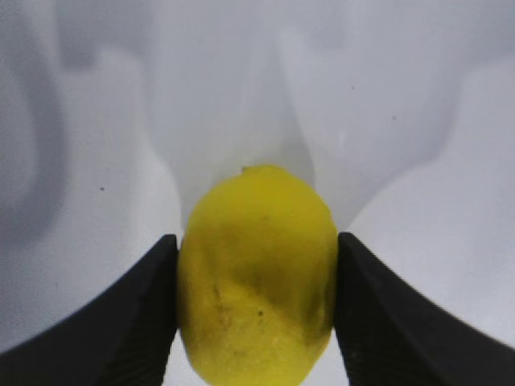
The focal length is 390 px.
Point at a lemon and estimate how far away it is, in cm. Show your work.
Position in the image: (255, 273)
Opposite edges: (178, 275), (335, 275)
Size in the image = 335 - 178 = 157 px
True size ~ 4.3 cm
Depth = focal length * true size / size in the image = 390 * 4.3 / 157 = 10.7 cm
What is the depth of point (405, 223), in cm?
13.8
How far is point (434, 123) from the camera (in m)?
0.130
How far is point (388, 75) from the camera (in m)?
0.127
